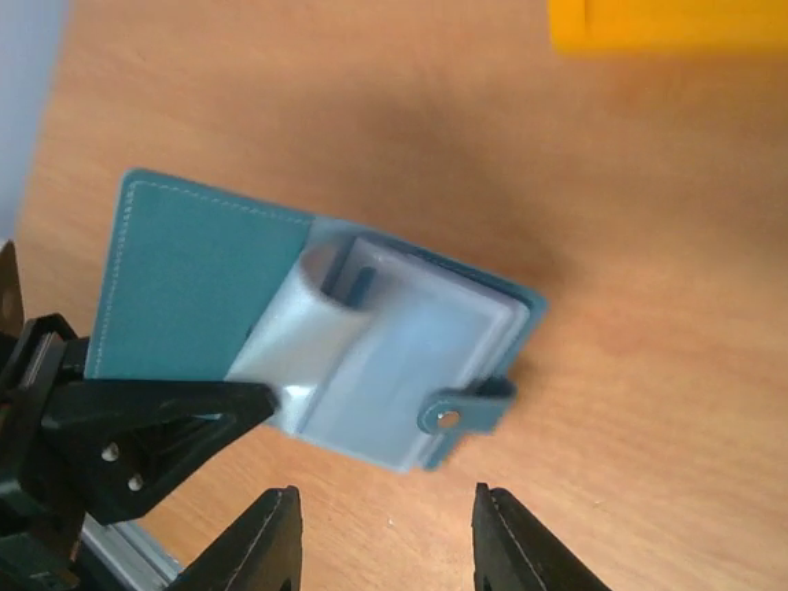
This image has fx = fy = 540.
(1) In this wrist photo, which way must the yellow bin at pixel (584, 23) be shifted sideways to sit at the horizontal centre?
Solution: left
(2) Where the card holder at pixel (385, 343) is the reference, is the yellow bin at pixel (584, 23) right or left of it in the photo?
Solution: right
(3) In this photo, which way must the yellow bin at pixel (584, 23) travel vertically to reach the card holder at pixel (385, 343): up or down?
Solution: down
